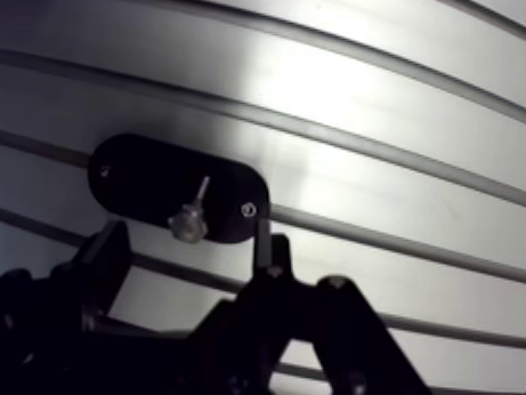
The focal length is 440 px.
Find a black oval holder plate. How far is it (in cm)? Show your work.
Pixel: (146, 174)
Opposite edges: (89, 165), (268, 213)
Size in the image = √((268 − 89)² + (213 − 165)²) = 185 px
True size ≈ 10.3 cm
Depth = focal length × true size / size in the image = 440 × 10.3 / 185 = 24.5 cm
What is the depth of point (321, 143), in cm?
23.8
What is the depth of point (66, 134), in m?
0.235
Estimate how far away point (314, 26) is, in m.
0.224
